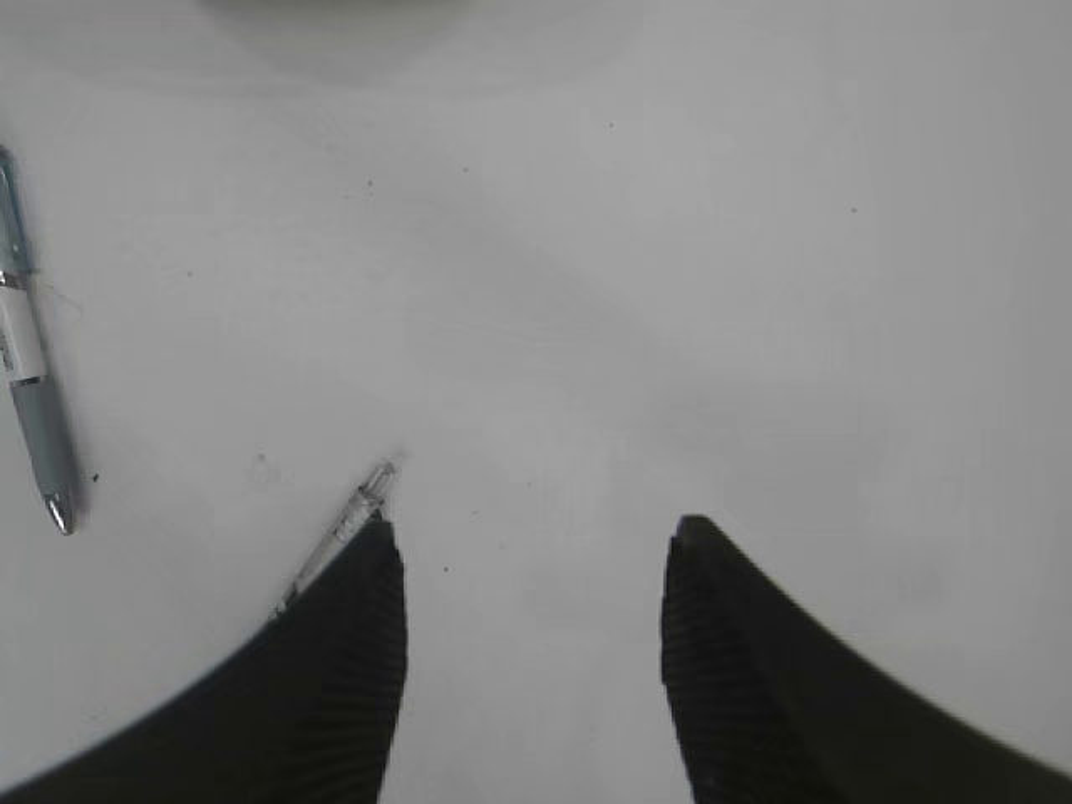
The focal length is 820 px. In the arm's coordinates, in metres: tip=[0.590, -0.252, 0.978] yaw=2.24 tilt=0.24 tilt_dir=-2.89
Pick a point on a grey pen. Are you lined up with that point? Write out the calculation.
Grey pen: pixel (365, 501)
Going straight down, the gripper lands at: (470, 334)
Offset right in the image: about -0.039 m
Offset up in the image: about -0.061 m
Image right, in the arm's axes = (cos(yaw), sin(yaw)) = (cos(2.24), sin(2.24)) = (-0.620, 0.784)
Image up, in the arm's axes = (-sin(yaw), cos(yaw)) = (-0.784, -0.620)
Move = offset right * image right + offset up * image up = -0.039 * (-0.620, 0.784) + (-0.061) * (-0.784, -0.620) = (0.072, 0.007) m
Target = tip + move = (0.590, -0.252) + (0.072, 0.007) = (0.662, -0.245) m
Length of the move = sqrt(0.072^2 + 0.007^2) = 0.072 m
Lined up (within 0.02 m)? 0.072 >= 0.02, so no
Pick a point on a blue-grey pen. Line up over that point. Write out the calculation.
Blue-grey pen: pixel (36, 394)
Going straight down, the gripper lands at: (470, 334)
Offset right in the image: about -0.146 m
Offset up in the image: about -0.017 m
Image right, in the arm's axes = (cos(yaw), sin(yaw)) = (cos(2.24), sin(2.24)) = (-0.620, 0.784)
Image up, in the arm's axes = (-sin(yaw), cos(yaw)) = (-0.784, -0.620)
Move = offset right * image right + offset up * image up = -0.146 * (-0.620, 0.784) + (-0.017) * (-0.784, -0.620) = (0.104, -0.104) m
Target = tip + move = (0.590, -0.252) + (0.104, -0.104) = (0.694, -0.356) m
Length of the move = sqrt(0.104^2 + (-0.104)^2) = 0.147 m
Already lined up (within 0.02 m)? 0.147 >= 0.02, so no
